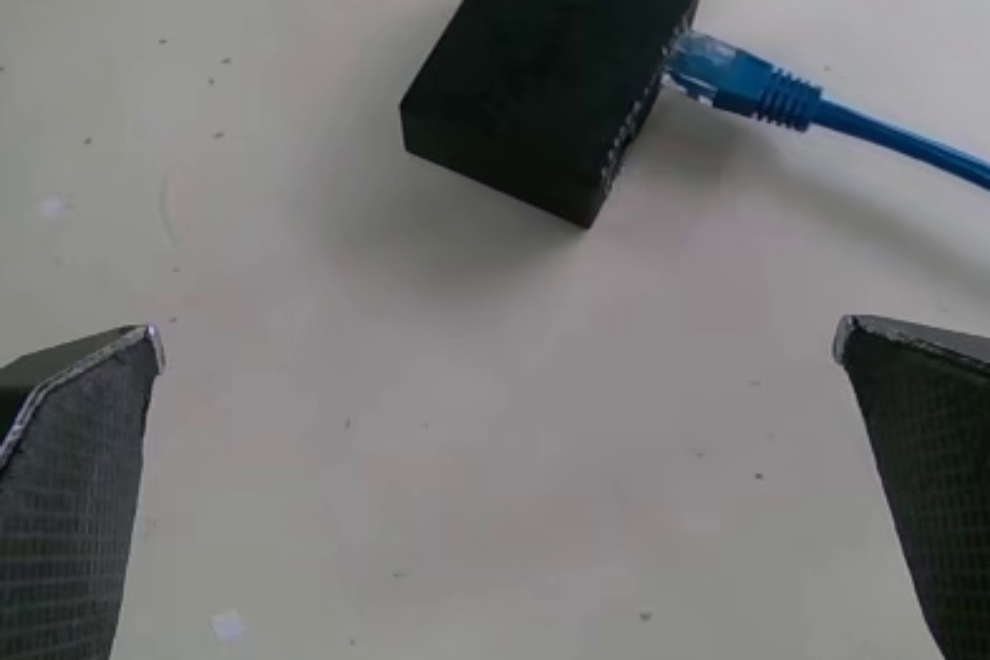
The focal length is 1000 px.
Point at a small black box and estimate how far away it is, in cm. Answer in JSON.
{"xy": [530, 96], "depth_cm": 19.8}
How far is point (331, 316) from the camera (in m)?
0.198
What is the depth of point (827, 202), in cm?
20.2
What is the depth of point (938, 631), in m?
0.084
